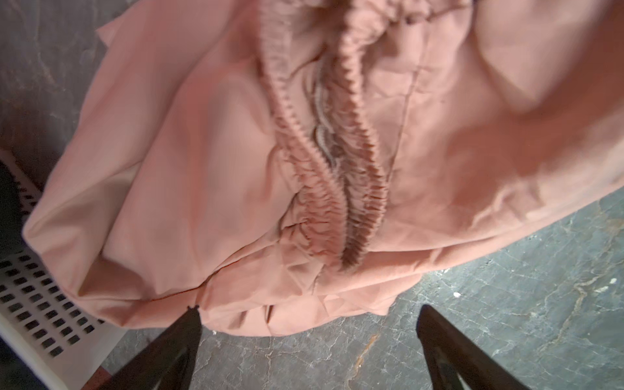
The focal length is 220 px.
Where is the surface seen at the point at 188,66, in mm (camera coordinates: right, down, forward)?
(-75, -73, 136)

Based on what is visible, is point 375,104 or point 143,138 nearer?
point 375,104

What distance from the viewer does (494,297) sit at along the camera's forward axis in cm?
17.7

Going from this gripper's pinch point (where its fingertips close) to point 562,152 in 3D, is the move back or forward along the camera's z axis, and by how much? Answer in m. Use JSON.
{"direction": "back", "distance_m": 0.019}

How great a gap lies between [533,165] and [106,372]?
0.604 metres

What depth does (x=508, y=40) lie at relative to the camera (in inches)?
3.41

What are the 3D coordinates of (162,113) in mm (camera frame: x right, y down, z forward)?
(-99, -50, 148)

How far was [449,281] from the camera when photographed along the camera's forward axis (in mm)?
183

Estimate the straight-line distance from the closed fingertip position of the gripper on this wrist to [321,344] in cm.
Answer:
17.5

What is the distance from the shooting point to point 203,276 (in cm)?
18.3

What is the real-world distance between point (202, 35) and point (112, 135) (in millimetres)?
89

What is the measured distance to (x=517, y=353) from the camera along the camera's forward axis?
183 mm

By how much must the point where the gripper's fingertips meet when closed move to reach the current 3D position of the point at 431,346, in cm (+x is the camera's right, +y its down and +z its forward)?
(4.8, 0.4, -1.0)

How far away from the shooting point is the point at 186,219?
162 mm

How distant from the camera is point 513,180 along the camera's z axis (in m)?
0.085

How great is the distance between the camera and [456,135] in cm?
10.4

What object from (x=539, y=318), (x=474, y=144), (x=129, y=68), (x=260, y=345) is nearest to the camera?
(x=474, y=144)

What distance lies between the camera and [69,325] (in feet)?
0.718

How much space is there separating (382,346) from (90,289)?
0.863 feet

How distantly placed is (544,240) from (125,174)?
314 mm

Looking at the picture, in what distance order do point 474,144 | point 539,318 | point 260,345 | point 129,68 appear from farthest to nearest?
point 260,345, point 539,318, point 129,68, point 474,144

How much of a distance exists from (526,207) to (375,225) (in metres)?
0.066

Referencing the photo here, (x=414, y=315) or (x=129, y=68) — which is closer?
(x=129, y=68)

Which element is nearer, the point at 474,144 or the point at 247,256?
the point at 474,144

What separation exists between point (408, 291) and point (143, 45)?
263 millimetres

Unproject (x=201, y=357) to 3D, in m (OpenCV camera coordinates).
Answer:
(-0.147, 0.208, 0.297)

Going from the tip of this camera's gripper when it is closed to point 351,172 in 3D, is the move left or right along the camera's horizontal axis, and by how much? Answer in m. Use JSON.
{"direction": "right", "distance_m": 0.025}
